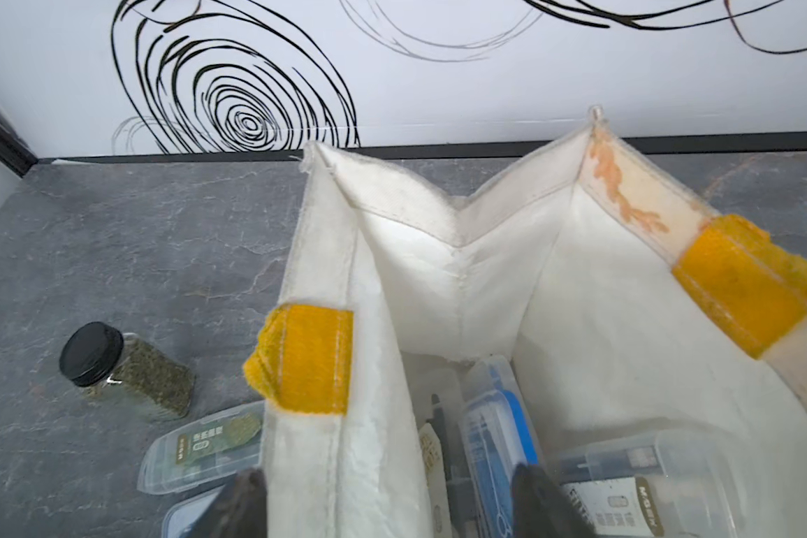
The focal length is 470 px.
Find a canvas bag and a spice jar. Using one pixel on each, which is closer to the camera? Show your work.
Canvas bag: at (531, 271), depth ≈ 27.1 cm
Spice jar: at (112, 361), depth ≈ 34.2 cm
Compare the depths: 27.1 < 34.2
Closer to the camera: canvas bag
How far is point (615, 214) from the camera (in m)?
0.20
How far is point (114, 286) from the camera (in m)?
0.52
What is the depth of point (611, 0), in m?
0.38
